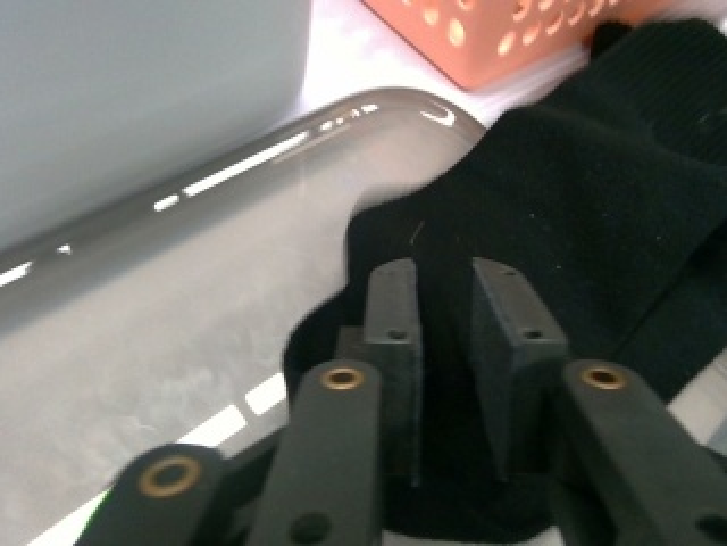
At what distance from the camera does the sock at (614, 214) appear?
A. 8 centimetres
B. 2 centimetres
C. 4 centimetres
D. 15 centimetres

D.

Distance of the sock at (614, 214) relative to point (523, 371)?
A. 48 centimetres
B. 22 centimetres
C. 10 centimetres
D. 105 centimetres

C.

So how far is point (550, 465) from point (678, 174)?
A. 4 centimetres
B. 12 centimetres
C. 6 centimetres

B.

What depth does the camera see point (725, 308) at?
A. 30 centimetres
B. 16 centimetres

B.

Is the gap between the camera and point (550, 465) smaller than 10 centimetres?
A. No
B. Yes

B.

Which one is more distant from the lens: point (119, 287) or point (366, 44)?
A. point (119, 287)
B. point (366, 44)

B.

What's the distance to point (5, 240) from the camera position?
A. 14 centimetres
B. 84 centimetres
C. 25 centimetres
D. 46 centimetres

A.

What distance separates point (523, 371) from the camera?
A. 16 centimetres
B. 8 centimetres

B.

